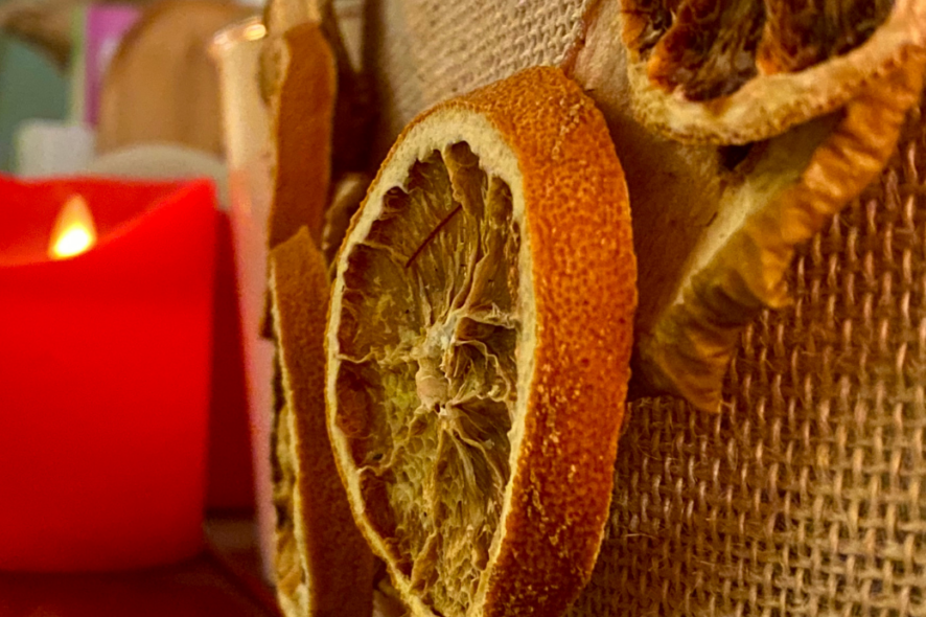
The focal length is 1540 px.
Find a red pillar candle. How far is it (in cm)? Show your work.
Location: (64, 376)
Edges: (38, 570), (86, 181)
Size in the image = √((86 − 38)² + (570 − 181)²) = 392 px
Physical size ≈ 9.6 cm
Depth = focal length × physical size / size in the image = 1540 × 9.6 / 392 = 37.7 cm
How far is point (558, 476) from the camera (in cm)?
23.9
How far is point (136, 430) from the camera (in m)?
0.38
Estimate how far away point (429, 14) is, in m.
0.30
